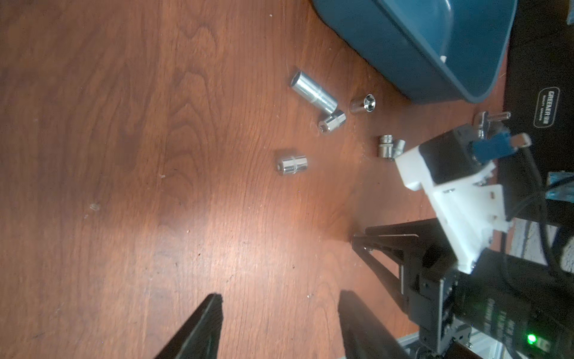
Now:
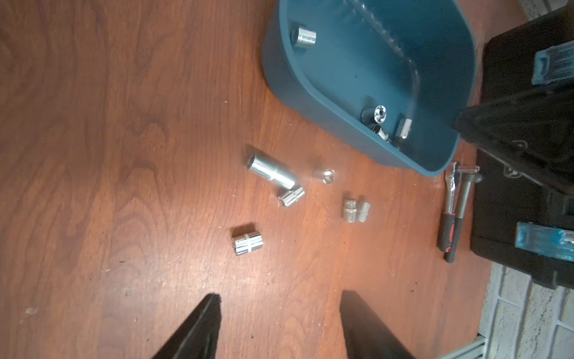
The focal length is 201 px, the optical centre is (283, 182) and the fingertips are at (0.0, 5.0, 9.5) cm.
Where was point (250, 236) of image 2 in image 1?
[295, 157]
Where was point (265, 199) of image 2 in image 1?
[306, 125]
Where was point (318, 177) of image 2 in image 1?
[357, 108]
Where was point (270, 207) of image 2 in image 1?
[310, 134]
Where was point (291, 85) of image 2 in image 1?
out of view
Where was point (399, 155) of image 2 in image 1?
[447, 70]
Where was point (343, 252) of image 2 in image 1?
[378, 192]
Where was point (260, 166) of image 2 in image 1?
[305, 84]
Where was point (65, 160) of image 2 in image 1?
[124, 54]
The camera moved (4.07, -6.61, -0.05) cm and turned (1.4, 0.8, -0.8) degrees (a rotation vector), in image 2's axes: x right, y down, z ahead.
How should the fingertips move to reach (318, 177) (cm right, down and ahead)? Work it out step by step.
In image 1: (357, 108)
Lens distortion: small
With the camera's turn undone = (357, 108) rotated by (-1.4, -0.8, 0.8) degrees = (354, 115)
Parallax in y = 115 - 177 = -62 px
Pixels from centre = 115 - 182 = -67 px
Depth = (focal length * move down - pixels from centre * move ahead) / parallax = (201 * (-6.61) - (-67) * (-0.05)) / (-62) = (-1328.61 - 3.35) / (-62) = -1331.96 / (-62) = 21.5 cm
Right of the camera = (x - centre x) * depth / focal length = (318 - 283) * 21.5 / 201 = 3.7 cm
Down from the camera = (y - centre y) * depth / focal length = (177 - 182) * 21.5 / 201 = -0.5 cm
From the fingertips = (right, down, depth) - fingertips = (3.7, -0.5, 21.5) - (0.0, 5.0, 9.5) = (3.7, -5.5, 12.0) cm
Would closing now pinch that exact spot? no
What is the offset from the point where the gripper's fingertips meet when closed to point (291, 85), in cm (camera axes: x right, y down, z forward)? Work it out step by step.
In image 1: out of view, so can't triangulate
Depth by eye: about 15.2 cm
Right of the camera: about 0.6 cm
Down from the camera: about -6.9 cm
From the fingertips = (right, down, depth) - fingertips = (0.6, -6.9, 15.2) - (0.0, 5.0, 9.5) = (0.6, -11.9, 5.7) cm
Would closing now pinch that exact spot? no
